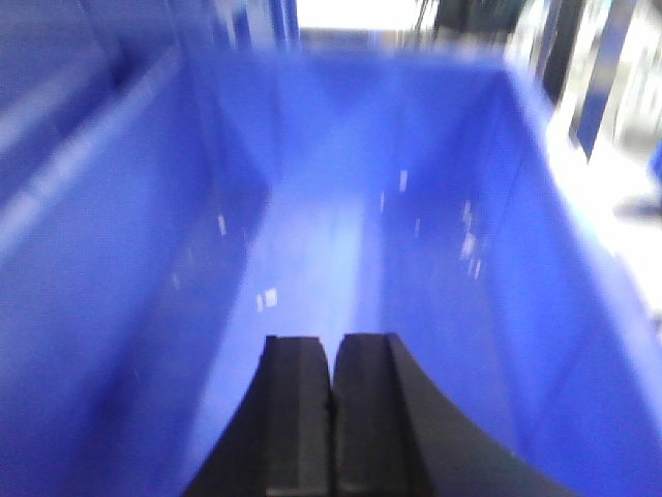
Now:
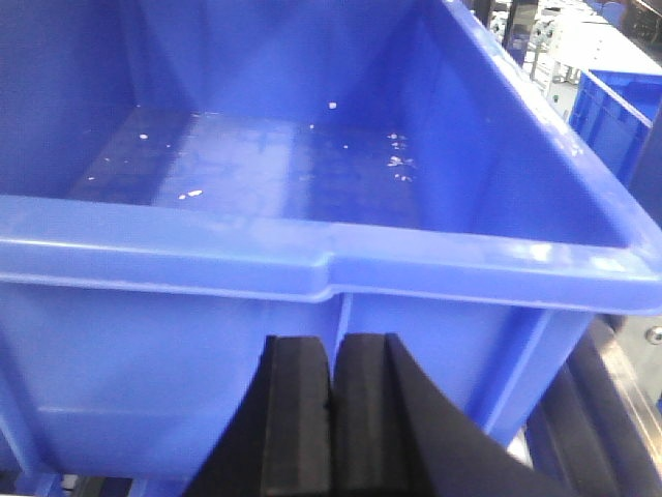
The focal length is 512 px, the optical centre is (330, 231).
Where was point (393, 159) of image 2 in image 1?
[468, 237]
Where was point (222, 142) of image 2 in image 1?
[296, 226]
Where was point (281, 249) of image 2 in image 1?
out of view
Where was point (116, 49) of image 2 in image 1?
[195, 142]
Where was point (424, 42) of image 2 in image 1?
[500, 128]
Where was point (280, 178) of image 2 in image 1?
[353, 270]
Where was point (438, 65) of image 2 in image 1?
[515, 167]
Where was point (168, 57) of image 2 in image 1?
[243, 141]
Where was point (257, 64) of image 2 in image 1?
[328, 144]
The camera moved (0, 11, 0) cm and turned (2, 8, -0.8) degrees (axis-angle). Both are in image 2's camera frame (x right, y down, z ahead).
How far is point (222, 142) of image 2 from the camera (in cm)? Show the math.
In image 1: (296, 226)
Lens distortion: small
Corrected for the turn = (296, 226) rotated by (-2, -8, 0.8) degrees = (223, 243)
Disparity in y = 243 - 142 = 101 px
Pixels from centre = 243 - 231 = 12 px
Depth = (focal length · move down - pixels from centre · move ahead) / disparity = (512 · 11 - 12 · 0) / 101 = (5632 - 0) / 101 = 5632 / 101 = 55.8 cm
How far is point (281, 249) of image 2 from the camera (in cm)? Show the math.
In image 1: out of view, so can't triangulate
Estimated depth ≈ 14.8 cm
